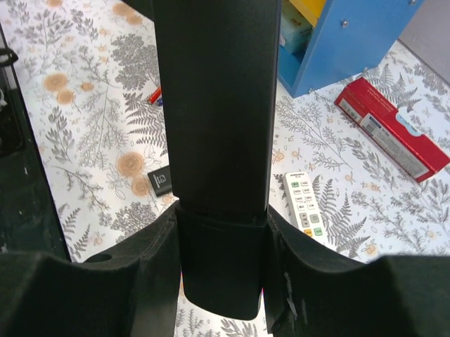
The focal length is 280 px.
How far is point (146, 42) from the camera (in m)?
0.523
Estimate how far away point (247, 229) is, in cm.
10.7
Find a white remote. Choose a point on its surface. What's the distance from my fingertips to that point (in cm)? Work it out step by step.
Where the fingertips would meet: pixel (222, 207), depth ≈ 14.9 cm
White remote: pixel (304, 206), depth ≈ 37.4 cm
Forward = object depth - fingertip depth = 37.4 - 14.9 = 22.5 cm
Right of the fingertips ≈ 10.8 cm
Down from the fingertips ≈ 2.9 cm
Total distance = sqrt(forward^2 + right^2 + down^2) = sqrt(22.5^2 + 10.8^2 + 2.9^2) = 25.1 cm
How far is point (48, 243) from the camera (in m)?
0.355
